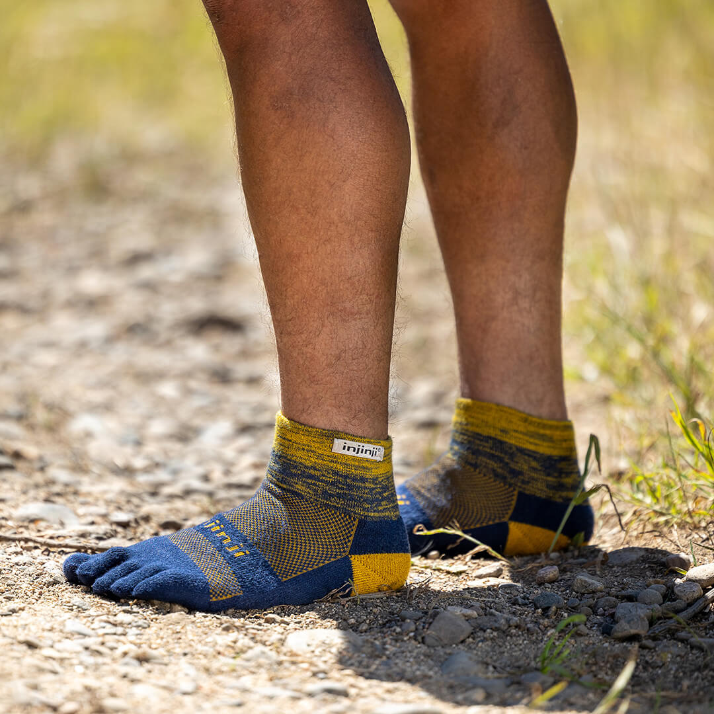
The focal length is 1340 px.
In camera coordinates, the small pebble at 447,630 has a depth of 98.1 cm.
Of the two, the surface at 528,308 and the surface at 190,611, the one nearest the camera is the surface at 190,611.
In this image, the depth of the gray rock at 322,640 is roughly 96.6 cm.
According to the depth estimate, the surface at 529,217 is 117.9 cm from the camera.
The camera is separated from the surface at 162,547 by 104.9 cm.
